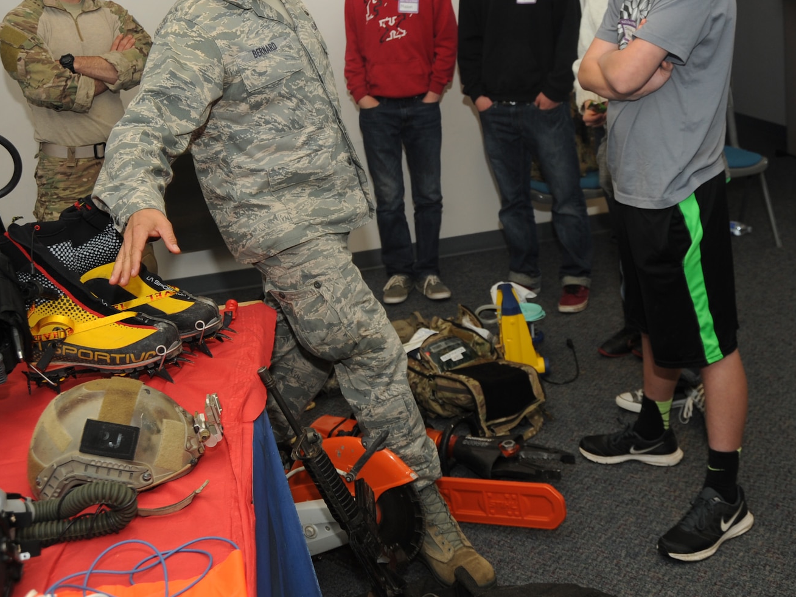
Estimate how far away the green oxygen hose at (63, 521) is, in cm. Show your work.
Edges: (18, 532), (137, 505)
Actual size ≈ 16.5 cm
Size in pixels = √((137 - 18)² + (532 - 505)²) = 122 px
Focal length ≈ 820 px
Distance from the camera = focal length × actual size / size in pixels = 820 × 16.5 / 122 = 110.9 cm
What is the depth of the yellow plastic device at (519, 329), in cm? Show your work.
Edges: (502, 283), (541, 374)
Actual size ≈ 35.9 cm
Size in pixels = √((541 - 502)² + (374 - 283)²) = 99 px
Distance from the camera = focal length × actual size / size in pixels = 820 × 35.9 / 99 = 297.4 cm
